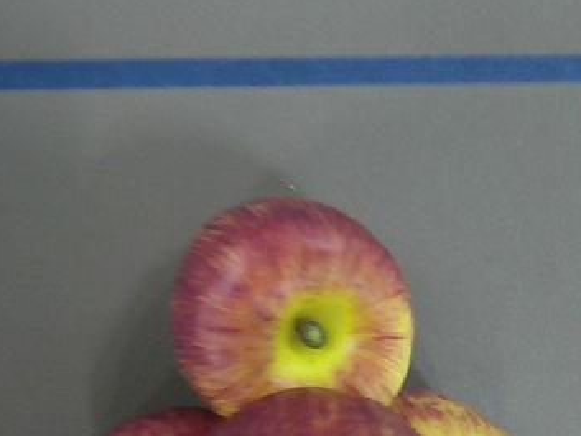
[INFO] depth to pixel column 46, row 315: 25 cm.
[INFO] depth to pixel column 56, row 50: 24 cm.
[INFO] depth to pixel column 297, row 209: 21 cm.
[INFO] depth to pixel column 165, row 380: 25 cm.
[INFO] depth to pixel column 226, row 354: 20 cm.
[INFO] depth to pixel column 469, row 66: 27 cm.
